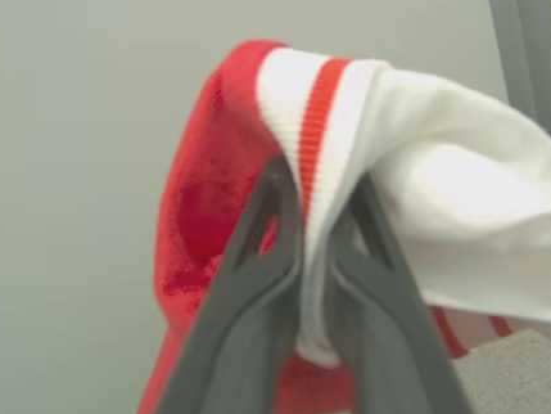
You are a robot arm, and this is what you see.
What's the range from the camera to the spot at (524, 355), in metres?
0.424 m
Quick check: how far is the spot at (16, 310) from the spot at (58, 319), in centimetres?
3.7 cm
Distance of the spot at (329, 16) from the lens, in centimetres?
51.7 cm
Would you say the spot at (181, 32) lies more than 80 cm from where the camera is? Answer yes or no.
no
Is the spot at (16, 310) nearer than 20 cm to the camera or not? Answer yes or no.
no
